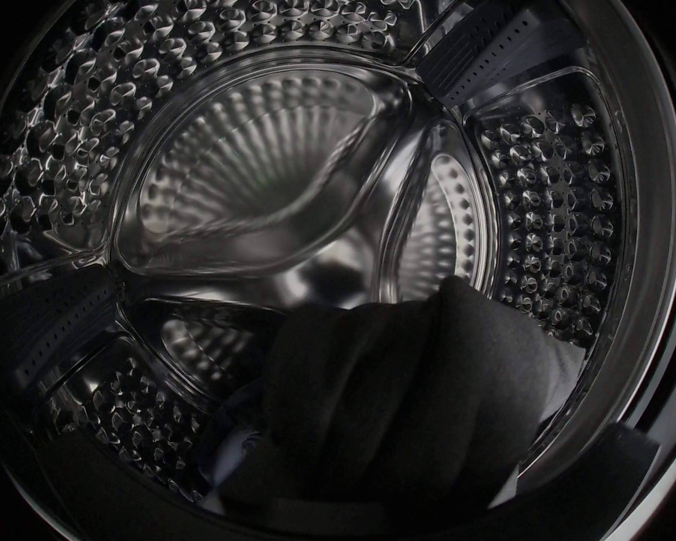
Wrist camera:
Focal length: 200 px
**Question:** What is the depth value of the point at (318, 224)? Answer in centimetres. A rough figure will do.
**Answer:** 15 centimetres

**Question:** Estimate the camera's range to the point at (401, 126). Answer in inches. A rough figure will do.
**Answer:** 7 inches

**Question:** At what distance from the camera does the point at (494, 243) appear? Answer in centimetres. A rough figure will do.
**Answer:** 23 centimetres

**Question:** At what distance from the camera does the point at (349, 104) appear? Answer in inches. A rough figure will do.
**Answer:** 7 inches

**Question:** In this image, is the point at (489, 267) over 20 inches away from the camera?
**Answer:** no

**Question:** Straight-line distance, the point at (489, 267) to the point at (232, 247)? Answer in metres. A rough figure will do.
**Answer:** 0.33 metres

